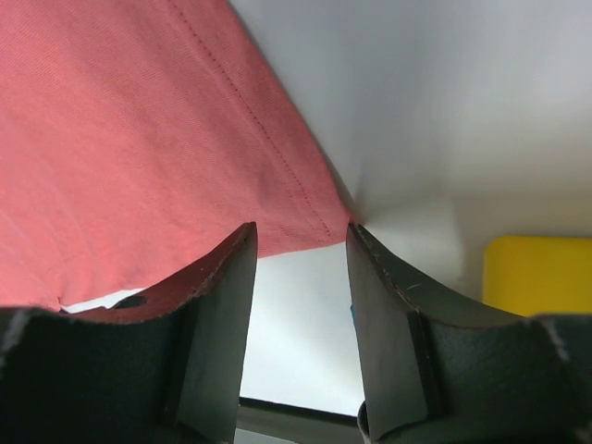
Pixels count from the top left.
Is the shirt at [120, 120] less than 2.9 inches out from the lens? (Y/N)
N.

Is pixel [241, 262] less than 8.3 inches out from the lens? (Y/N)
Y.

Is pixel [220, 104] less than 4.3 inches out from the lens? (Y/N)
N.

